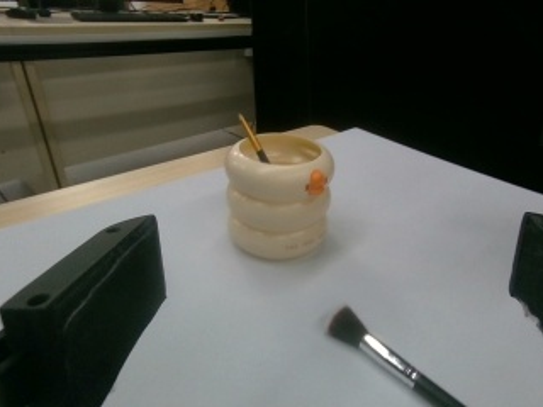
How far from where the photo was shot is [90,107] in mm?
1456

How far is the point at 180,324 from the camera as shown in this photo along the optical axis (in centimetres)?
28.6

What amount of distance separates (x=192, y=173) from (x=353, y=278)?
1.022ft

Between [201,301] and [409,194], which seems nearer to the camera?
[201,301]

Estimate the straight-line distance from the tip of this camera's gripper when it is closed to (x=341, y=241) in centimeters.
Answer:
28.0

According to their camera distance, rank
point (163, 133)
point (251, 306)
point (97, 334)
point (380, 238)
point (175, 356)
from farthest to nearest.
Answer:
point (163, 133)
point (380, 238)
point (251, 306)
point (175, 356)
point (97, 334)

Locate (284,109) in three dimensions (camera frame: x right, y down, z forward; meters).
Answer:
(0.056, -0.398, 1.554)

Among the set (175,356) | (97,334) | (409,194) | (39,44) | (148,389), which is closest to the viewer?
(97,334)

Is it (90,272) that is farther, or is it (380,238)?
(380,238)

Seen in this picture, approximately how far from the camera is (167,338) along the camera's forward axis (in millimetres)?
274

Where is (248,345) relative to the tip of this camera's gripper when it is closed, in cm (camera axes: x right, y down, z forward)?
(-3.5, 9.7, 15.9)

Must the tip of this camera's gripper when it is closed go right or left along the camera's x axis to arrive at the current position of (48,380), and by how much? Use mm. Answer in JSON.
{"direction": "left", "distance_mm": 52}

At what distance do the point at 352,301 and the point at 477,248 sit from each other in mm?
170

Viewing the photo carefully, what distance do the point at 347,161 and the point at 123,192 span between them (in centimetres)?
32.1

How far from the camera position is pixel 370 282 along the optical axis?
0.330m

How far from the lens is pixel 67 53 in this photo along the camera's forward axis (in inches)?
38.80

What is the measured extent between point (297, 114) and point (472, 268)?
4.350 feet

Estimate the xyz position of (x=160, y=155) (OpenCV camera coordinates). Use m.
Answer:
(-0.503, -0.221, 1.714)

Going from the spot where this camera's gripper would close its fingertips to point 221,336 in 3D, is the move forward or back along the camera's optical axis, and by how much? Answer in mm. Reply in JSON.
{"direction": "forward", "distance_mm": 165}

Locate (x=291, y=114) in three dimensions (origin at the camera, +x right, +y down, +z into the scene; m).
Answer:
(0.086, -0.383, 1.578)

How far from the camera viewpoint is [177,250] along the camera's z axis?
0.364 metres

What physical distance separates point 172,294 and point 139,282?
251 millimetres

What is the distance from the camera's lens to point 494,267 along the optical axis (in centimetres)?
35.2

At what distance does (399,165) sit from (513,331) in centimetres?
31.9

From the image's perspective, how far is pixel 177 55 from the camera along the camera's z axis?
1.573 m

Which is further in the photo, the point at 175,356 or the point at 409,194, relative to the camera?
the point at 409,194

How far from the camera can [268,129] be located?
1579 mm
